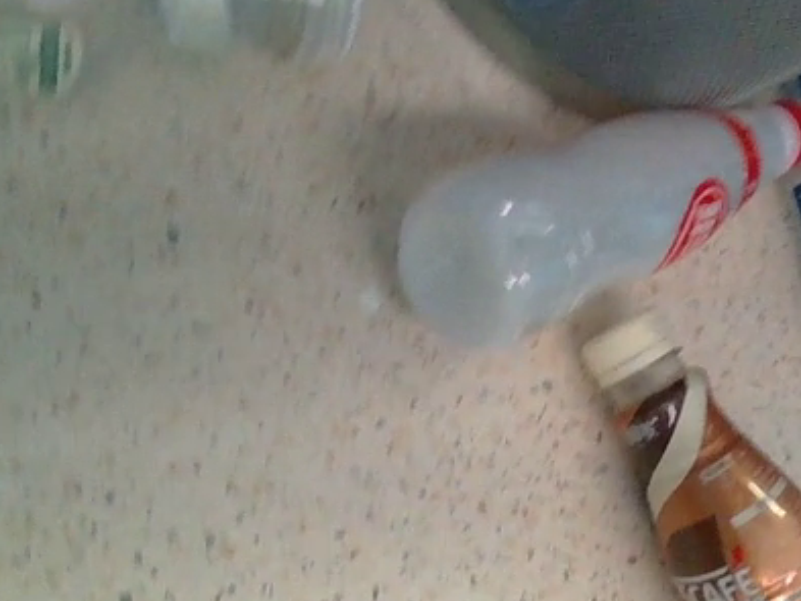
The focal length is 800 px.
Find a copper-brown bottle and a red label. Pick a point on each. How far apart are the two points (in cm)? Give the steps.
Copper-brown bottle: pixel (761, 573), depth: about 26.4 cm
Red label: pixel (708, 208), depth: about 27.4 cm
Offset across the image: about 12.5 cm
Depth offset = 27.4 - 26.4 = 1.0 cm
Distance = sqrt(offset across the image^2 + depth offset^2) = sqrt(12.5^2 + 1.0^2) = 12.5 cm
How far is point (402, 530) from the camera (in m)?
0.258
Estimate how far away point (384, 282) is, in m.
0.264
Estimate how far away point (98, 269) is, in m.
0.222
